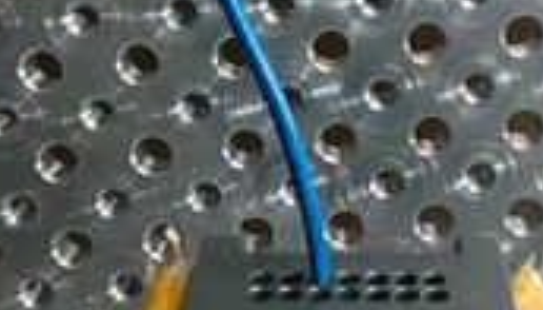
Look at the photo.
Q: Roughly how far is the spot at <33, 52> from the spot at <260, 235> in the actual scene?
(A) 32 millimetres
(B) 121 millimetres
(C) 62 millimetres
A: (C) 62 millimetres
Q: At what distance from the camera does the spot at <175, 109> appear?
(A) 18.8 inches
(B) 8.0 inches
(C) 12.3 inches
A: (B) 8.0 inches
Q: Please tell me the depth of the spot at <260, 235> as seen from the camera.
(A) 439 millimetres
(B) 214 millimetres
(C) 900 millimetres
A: (B) 214 millimetres
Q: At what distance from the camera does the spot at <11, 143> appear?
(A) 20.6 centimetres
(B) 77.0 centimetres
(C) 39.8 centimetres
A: (A) 20.6 centimetres
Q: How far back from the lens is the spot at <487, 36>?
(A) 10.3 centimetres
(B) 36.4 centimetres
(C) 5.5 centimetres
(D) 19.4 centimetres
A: (D) 19.4 centimetres
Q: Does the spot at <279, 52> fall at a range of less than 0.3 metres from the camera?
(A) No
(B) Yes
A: (B) Yes
